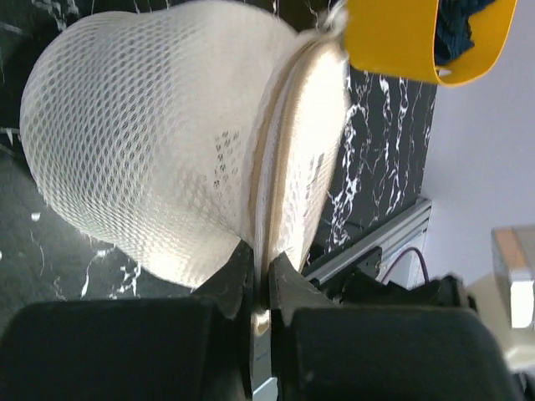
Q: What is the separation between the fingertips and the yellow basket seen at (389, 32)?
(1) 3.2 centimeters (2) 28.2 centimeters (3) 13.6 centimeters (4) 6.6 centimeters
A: 2
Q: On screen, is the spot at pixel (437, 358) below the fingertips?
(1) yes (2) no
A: 1
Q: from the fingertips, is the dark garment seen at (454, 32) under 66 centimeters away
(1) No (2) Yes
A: 2
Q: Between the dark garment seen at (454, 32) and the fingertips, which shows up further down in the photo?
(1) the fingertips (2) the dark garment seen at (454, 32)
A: 1
